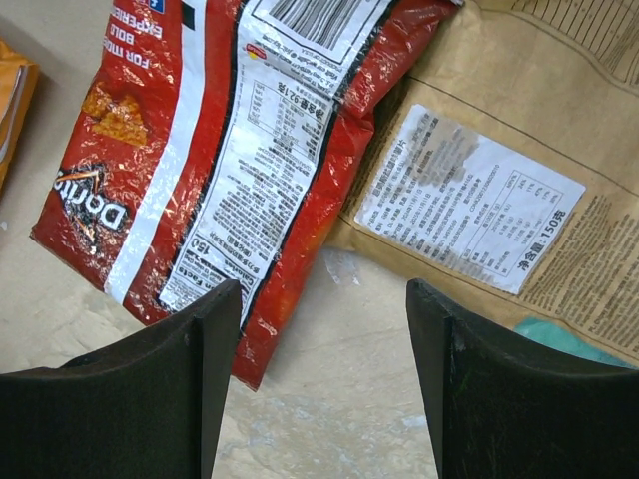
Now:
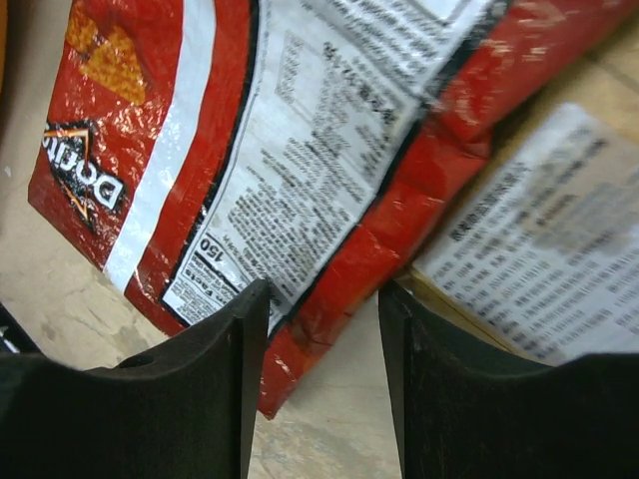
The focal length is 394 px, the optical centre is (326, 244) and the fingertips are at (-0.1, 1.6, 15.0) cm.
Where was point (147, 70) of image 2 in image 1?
[149, 122]
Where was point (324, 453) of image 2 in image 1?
[305, 420]
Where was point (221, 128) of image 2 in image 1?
[207, 151]
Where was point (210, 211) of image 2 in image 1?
[198, 215]
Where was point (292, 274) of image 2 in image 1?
[266, 243]
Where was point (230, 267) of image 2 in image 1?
[216, 256]
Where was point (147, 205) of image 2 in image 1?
[146, 221]
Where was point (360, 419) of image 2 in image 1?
[331, 375]
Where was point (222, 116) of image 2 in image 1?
[208, 143]
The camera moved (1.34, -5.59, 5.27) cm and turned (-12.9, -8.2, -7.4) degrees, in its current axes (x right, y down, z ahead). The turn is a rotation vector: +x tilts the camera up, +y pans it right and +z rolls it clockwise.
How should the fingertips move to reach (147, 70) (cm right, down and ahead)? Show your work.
Match in image 1: (149, 122)
Lens distortion: small
Corrected for the turn = (149, 122) rotated by (12.9, 8.2, 7.4) degrees = (222, 5)
Parallax in x = 222 − 147 = 75 px
Pixels from centre = 222 − 326 = -104 px
Depth = (focal length × move right − pixels from centre × move ahead) / parallax = (394 × 1.34 − (-104) × 5.27) / 75 = (527.96 − (-548.08)) / 75 = 1076.04 / 75 = 14.3 cm
Right of the camera ≈ -6.6 cm
Down from the camera ≈ -6.5 cm
From the fingertips = (right, down, depth) − fingertips = (-6.6, -6.5, 14.3) − (-0.1, 1.6, 15.0) = (-6.5, -8.1, -0.7) cm
Is that point where the fingertips would close? no
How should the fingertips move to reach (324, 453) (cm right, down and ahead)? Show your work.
Match in image 1: (305, 420)
Lens distortion: small
Corrected for the turn = (305, 420) rotated by (12.9, 8.2, 7.4) degrees = (346, 322)
Parallax in y = 322 − 453 = -131 px
Pixels from centre = 322 − 244 = 78 px
Depth = (focal length × move down − pixels from centre × move ahead) / parallax = (394 × (-5.59) − 78 × 5.27) / (-131) = (-2202.46 − 411.06) / (-131) = -2613.52 / (-131) = 20.0 cm
Right of the camera = (x − centre x) × depth / focal length = (324 − 326) × 20.0 / 394 = -0.1 cm
Down from the camera = (y − centre y) × depth / focal length = (453 − 244) × 20.0 / 394 = 10.6 cm
From the fingertips = (right, down, depth) − fingertips = (-0.1, 10.6, 20.0) − (-0.1, 1.6, 15.0) = (0.0, 9.0, 5.0) cm
Is that point where the fingertips would close? no
